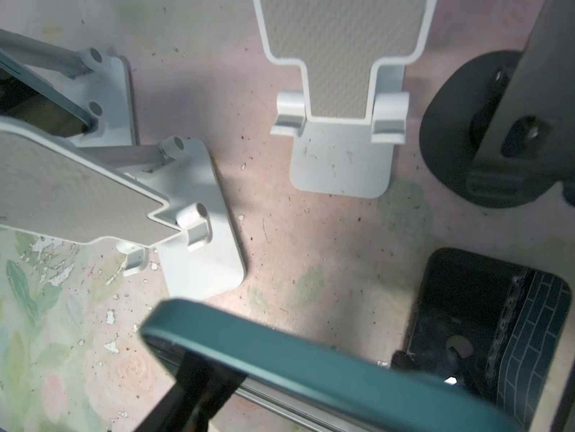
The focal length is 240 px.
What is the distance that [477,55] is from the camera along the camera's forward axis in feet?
0.475

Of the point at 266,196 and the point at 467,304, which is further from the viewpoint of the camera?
the point at 266,196

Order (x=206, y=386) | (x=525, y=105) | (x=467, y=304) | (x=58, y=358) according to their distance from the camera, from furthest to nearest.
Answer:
1. (x=58, y=358)
2. (x=467, y=304)
3. (x=525, y=105)
4. (x=206, y=386)

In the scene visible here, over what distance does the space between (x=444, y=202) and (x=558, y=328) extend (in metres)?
0.086

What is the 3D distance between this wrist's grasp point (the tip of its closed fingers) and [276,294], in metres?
0.084

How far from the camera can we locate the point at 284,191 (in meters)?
0.177

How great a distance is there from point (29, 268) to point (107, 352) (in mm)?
115

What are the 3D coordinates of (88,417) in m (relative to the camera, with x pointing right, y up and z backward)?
(-0.181, -0.170, -0.223)

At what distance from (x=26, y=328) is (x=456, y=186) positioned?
0.391 meters

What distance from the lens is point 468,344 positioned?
135 mm

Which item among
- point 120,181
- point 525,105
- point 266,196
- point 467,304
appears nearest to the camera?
point 525,105

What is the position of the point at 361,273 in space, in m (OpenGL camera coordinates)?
(0.050, -0.037, -0.160)

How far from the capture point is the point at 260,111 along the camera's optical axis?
0.183 metres

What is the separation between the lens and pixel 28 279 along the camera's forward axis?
0.246 meters

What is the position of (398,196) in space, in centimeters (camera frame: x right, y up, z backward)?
(7.3, 1.2, -15.5)

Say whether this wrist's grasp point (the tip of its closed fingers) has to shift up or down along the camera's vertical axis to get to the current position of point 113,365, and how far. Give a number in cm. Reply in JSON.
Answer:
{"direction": "down", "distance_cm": 6.9}

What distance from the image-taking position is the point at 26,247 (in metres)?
0.247

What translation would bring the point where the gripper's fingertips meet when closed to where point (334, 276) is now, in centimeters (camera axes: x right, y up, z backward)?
(2.9, 1.5, -7.3)

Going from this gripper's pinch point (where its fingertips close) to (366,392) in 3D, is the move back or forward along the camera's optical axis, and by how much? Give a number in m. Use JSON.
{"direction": "back", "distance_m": 0.051}

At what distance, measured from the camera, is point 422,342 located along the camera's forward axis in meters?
0.142

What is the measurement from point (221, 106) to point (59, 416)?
1.004ft

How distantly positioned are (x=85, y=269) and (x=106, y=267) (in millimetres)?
24

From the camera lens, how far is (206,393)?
0.065 metres

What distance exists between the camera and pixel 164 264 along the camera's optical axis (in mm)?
201

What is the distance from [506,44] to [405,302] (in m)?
0.157

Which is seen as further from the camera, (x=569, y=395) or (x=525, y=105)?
(x=569, y=395)
